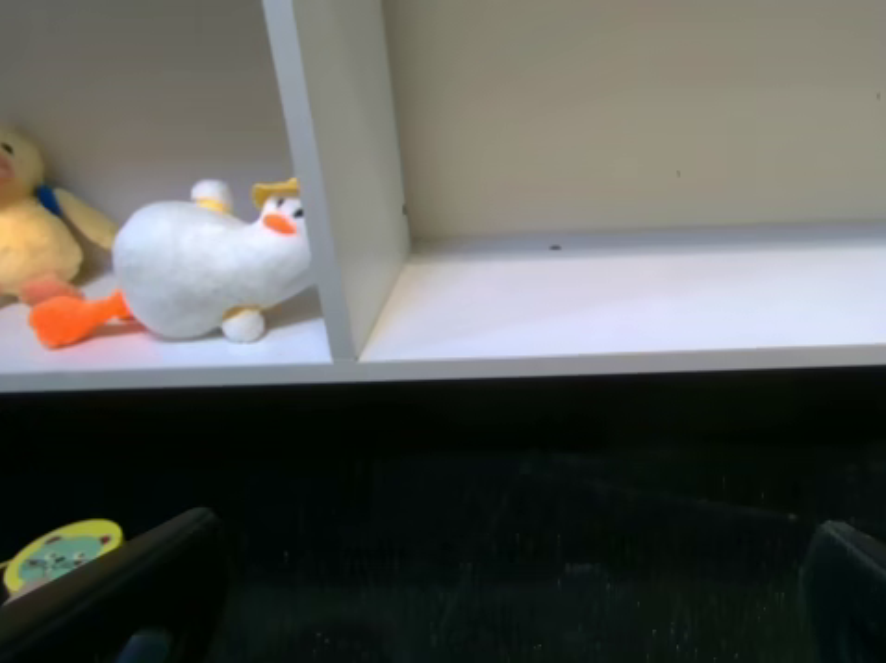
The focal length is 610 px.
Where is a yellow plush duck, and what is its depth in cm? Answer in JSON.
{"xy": [19, 247], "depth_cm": 38.3}
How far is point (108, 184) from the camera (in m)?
0.428
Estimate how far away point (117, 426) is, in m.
0.430
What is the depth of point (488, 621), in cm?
27.7
